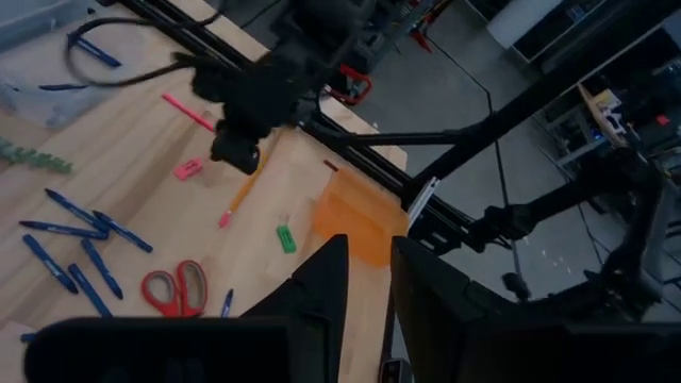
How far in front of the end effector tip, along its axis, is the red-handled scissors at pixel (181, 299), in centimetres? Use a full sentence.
The along-axis distance from the fingertips to the red-handled scissors at pixel (181, 299) works out to 27.9 centimetres.
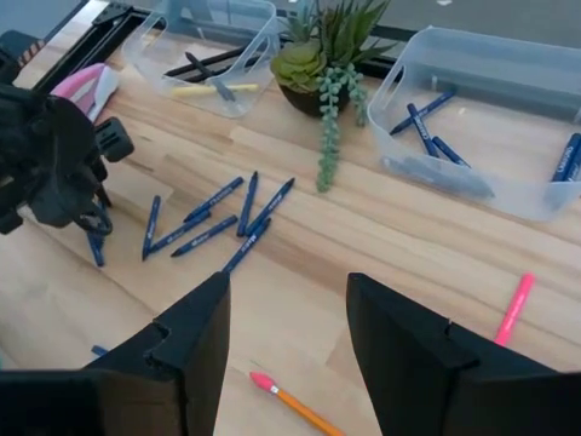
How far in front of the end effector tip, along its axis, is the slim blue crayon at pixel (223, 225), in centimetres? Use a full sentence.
The along-axis distance from the fingertips to the slim blue crayon at pixel (223, 225) works out to 32.9 centimetres.
